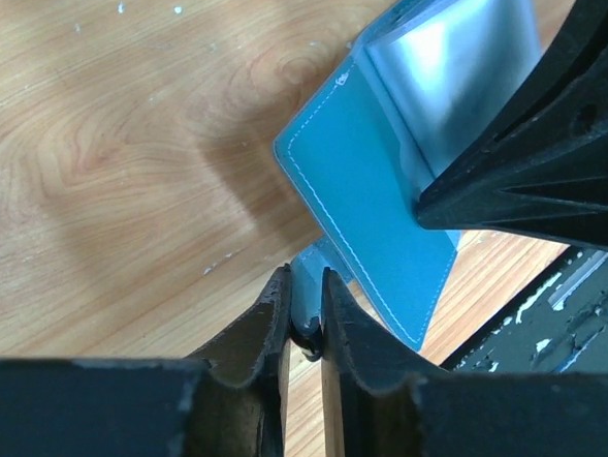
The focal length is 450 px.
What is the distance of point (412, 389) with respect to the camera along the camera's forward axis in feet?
0.118

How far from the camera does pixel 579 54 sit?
121 millimetres

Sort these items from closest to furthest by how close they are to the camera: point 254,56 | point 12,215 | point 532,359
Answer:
point 12,215 < point 254,56 < point 532,359

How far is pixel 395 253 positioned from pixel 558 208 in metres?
0.059

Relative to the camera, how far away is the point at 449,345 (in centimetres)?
23.8

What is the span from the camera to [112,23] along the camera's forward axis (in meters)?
0.142

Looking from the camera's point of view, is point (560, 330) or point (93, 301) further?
point (560, 330)

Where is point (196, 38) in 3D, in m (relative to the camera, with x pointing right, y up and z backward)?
(-0.037, 0.066, -0.154)

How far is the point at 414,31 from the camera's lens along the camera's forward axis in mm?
164

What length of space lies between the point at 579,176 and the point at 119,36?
0.155 metres

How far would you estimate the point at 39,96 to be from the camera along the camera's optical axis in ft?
0.450

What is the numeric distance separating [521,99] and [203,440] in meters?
0.145

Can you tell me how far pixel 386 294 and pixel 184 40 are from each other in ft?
0.371

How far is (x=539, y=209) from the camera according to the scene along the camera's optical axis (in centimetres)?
15.8

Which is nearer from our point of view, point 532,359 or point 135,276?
point 135,276

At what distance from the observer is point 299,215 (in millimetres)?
184

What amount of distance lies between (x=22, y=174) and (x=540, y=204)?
0.563 feet

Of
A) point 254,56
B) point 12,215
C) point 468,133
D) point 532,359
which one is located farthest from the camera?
point 532,359

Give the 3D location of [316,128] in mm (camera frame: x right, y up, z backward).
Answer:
(4, 32, -142)

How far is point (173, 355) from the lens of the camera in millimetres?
171

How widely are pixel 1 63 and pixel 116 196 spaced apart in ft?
0.164

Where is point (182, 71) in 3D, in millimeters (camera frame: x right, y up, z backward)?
(-42, 54, -154)

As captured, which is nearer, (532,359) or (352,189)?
(352,189)
